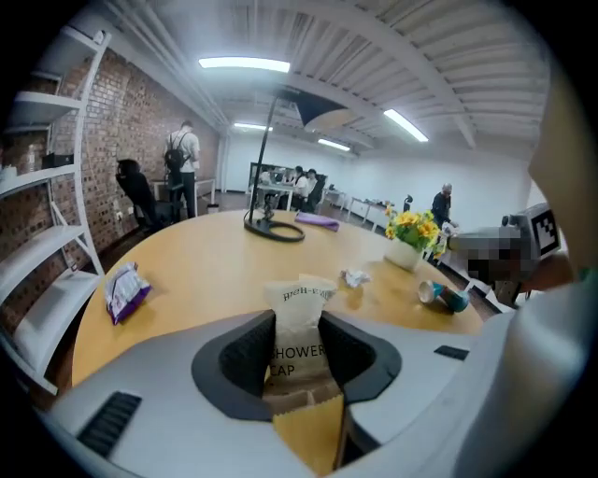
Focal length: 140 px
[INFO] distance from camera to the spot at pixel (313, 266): 33.8 cm.
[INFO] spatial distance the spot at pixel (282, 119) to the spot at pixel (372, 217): 432.9 cm.
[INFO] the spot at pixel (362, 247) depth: 49.2 cm.
